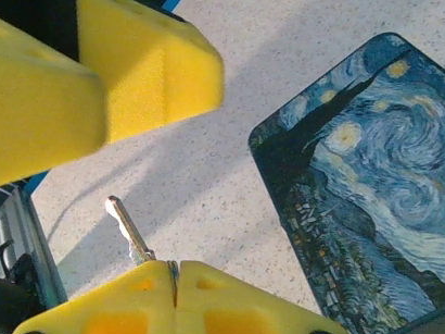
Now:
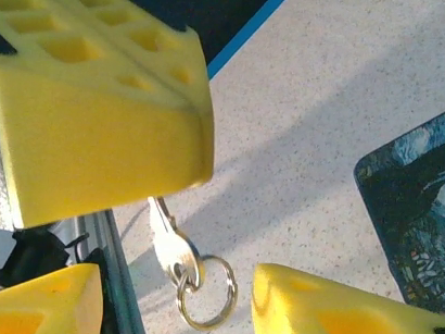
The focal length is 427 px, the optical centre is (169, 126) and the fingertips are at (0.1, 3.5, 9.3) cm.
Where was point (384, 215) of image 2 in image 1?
[274, 177]
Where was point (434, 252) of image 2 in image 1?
[313, 201]
